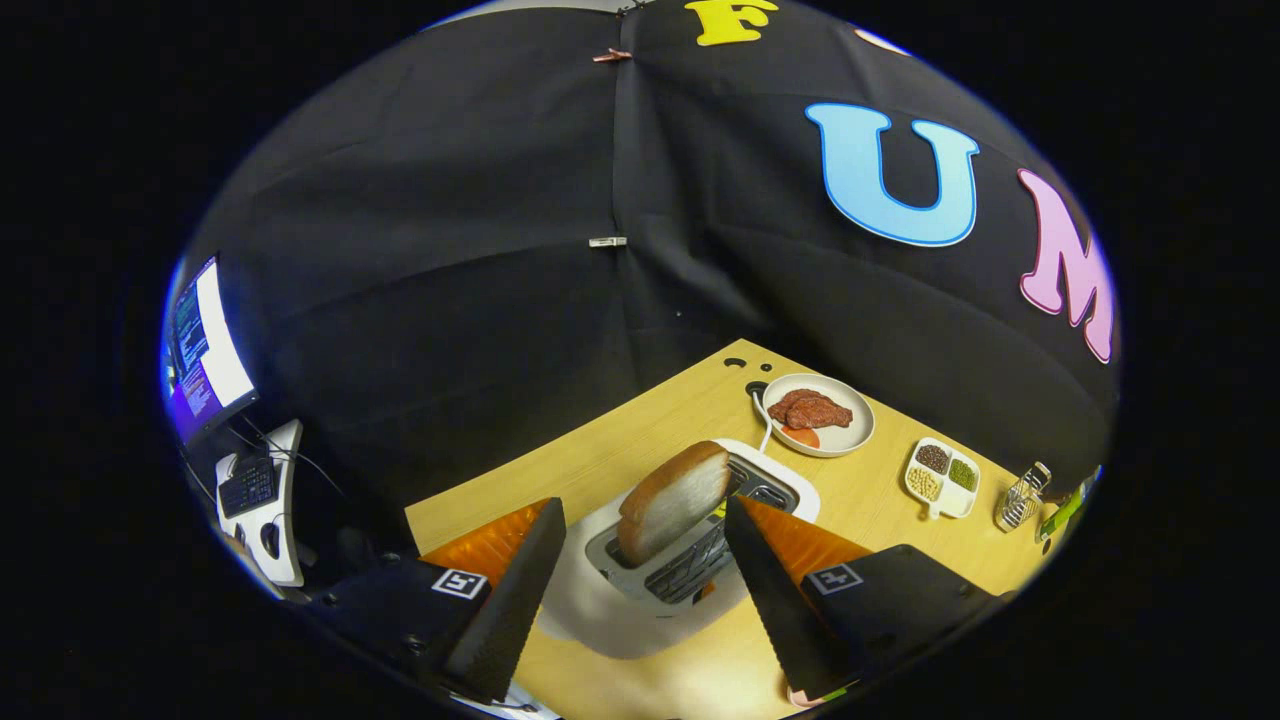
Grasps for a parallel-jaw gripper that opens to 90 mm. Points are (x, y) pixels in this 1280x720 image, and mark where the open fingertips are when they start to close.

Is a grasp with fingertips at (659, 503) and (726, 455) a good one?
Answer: No

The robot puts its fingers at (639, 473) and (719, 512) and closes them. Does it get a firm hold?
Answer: Yes

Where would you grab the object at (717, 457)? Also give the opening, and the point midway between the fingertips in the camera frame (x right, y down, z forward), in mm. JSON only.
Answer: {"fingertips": [[628, 478], [721, 516]], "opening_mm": 68, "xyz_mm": [15, 89, 193]}

